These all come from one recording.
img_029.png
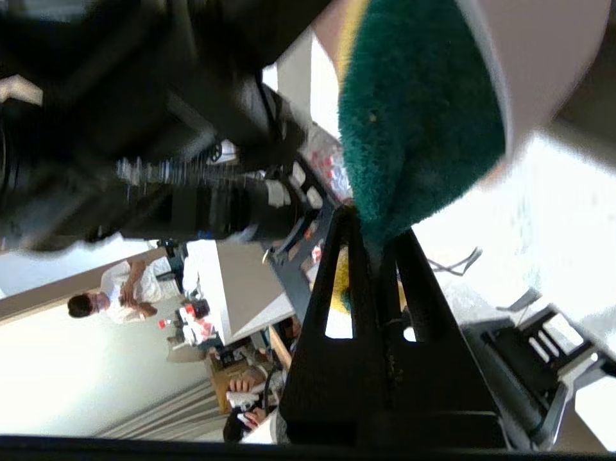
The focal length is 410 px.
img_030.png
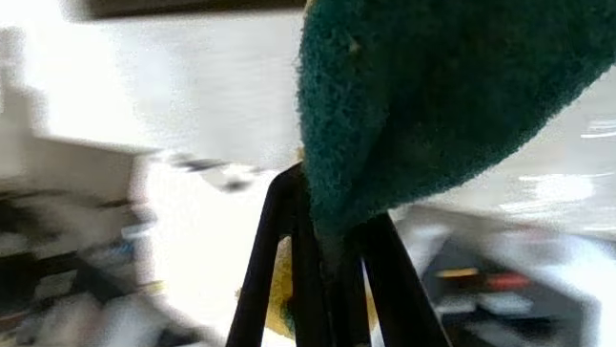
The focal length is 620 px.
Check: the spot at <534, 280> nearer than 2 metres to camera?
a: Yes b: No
a
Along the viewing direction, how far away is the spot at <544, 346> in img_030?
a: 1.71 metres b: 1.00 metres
b
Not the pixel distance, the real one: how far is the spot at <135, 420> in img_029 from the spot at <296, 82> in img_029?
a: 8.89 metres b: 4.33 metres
b
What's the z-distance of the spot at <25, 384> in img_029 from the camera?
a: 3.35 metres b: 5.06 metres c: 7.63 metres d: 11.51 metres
a
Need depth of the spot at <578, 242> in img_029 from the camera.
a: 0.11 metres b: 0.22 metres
b
